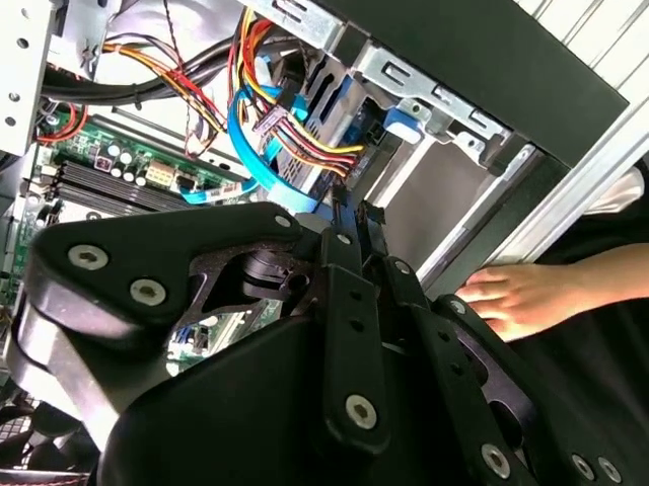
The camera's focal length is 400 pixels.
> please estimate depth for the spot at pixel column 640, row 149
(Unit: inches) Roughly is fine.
17 inches.
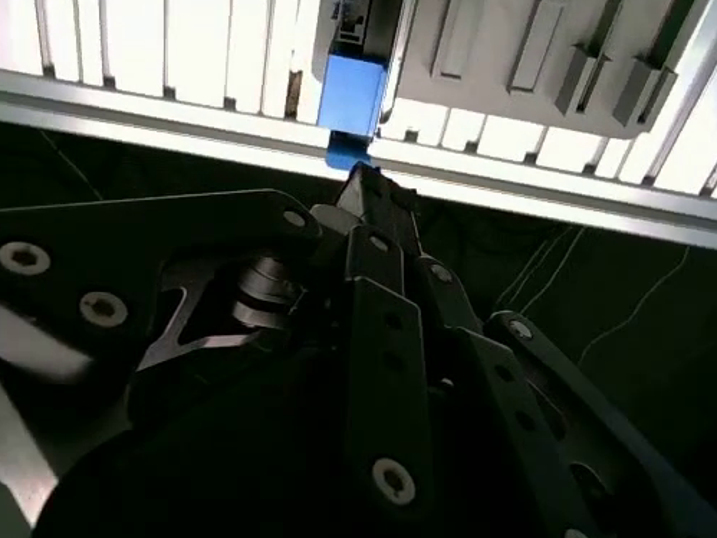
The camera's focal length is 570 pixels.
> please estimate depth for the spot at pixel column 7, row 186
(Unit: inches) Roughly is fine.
53 inches.
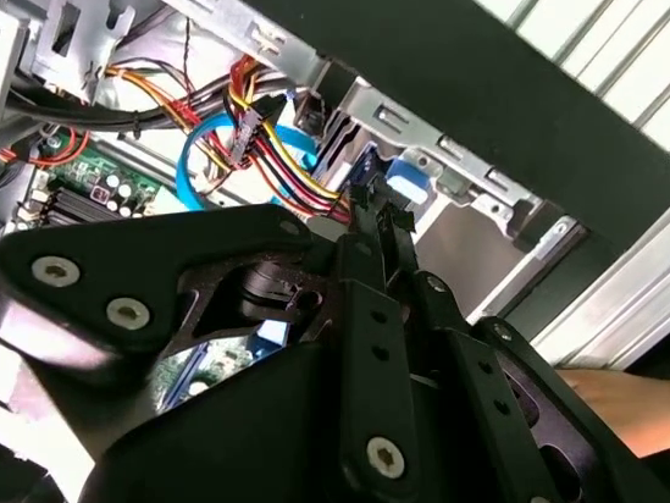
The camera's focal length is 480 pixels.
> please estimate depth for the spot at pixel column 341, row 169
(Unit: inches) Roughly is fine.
8 inches.
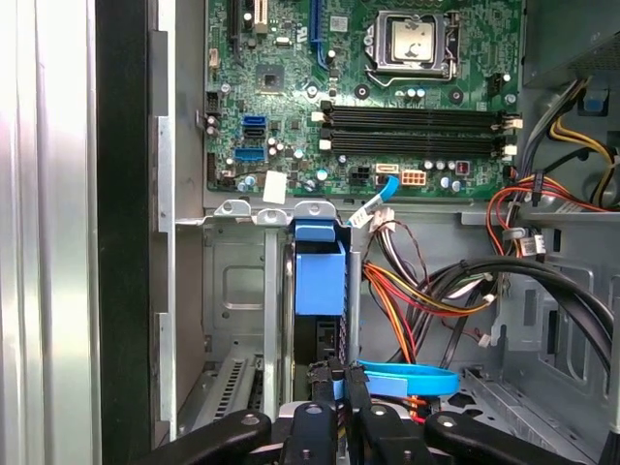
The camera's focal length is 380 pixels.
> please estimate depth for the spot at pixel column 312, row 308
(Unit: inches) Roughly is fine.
7 inches.
